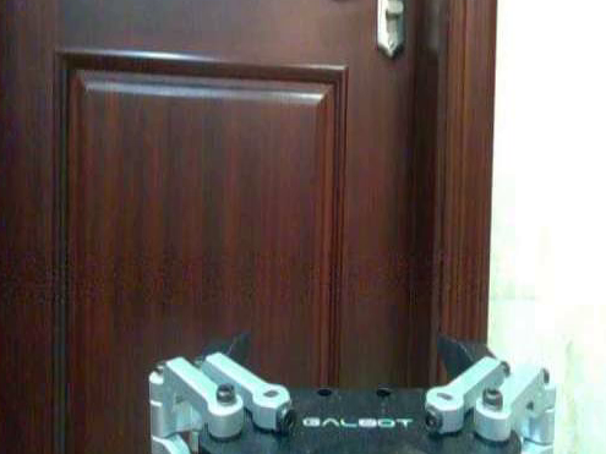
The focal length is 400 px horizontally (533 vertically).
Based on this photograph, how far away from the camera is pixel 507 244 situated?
0.561 m

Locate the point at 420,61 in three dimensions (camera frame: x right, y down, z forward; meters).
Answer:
(0.190, -0.199, 0.623)

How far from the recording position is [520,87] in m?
0.554

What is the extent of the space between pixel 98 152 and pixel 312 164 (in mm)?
333

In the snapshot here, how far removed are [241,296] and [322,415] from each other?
21.09 inches

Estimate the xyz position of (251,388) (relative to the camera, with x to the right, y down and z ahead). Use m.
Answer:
(-0.017, 0.041, 0.139)

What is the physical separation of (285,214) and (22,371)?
44.4 centimetres

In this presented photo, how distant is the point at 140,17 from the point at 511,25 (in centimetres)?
55.8

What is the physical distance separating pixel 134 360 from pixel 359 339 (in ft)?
1.190

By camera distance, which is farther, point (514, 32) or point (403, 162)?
point (403, 162)

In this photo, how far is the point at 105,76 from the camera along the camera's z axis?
626 millimetres

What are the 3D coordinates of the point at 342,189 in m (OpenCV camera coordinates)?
(0.066, -0.047, 0.651)

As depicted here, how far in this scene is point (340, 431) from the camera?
0.124 metres

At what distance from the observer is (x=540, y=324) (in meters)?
0.567

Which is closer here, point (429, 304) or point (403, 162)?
point (429, 304)

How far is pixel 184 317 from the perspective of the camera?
0.653 m

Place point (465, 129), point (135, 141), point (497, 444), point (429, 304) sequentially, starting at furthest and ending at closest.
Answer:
point (135, 141) → point (429, 304) → point (465, 129) → point (497, 444)

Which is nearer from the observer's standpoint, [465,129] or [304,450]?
[304,450]

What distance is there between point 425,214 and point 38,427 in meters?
0.648

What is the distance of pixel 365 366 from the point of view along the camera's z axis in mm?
666

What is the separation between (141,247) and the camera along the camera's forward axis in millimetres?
643

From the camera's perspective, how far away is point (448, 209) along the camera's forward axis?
1.797 ft

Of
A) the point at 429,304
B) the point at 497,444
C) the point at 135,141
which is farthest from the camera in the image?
the point at 135,141
